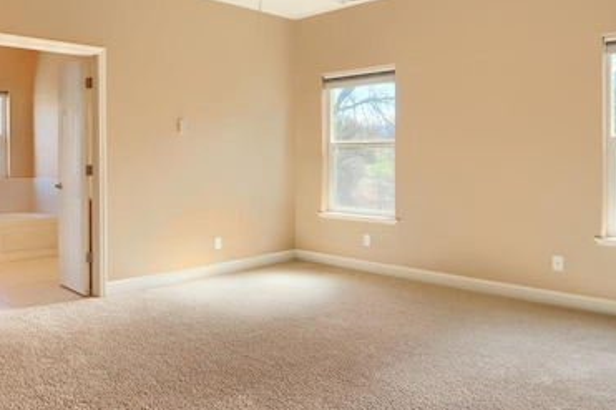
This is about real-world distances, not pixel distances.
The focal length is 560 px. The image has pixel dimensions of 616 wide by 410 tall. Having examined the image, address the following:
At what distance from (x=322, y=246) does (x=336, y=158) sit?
979mm

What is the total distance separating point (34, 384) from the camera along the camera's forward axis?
282 cm

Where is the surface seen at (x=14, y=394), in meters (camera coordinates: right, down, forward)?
(-1.49, 0.96, 2.68)

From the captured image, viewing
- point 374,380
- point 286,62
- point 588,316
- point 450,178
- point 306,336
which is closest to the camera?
point 374,380

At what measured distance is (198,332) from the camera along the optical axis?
377cm

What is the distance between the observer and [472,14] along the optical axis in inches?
198

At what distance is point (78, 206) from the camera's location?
15.2ft

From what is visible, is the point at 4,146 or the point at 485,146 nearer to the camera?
the point at 485,146

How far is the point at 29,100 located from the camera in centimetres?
732

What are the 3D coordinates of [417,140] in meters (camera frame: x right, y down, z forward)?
(1.01, -0.62, 5.45)

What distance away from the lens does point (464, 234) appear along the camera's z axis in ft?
17.1

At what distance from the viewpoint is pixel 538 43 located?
15.4 feet

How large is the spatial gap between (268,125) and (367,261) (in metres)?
1.80

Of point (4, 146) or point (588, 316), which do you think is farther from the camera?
point (4, 146)

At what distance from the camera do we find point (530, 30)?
4737 mm

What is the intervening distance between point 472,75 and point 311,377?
3.19 metres

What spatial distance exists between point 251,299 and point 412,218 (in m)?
1.82

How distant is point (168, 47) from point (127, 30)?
0.45 meters

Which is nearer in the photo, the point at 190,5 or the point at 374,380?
the point at 374,380

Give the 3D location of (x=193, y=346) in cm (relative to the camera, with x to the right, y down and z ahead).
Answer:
(-74, 90, 350)

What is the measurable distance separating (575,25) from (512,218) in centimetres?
157

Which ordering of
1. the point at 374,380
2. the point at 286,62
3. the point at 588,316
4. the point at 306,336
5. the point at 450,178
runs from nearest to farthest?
1. the point at 374,380
2. the point at 306,336
3. the point at 588,316
4. the point at 450,178
5. the point at 286,62

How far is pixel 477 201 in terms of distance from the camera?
513 centimetres
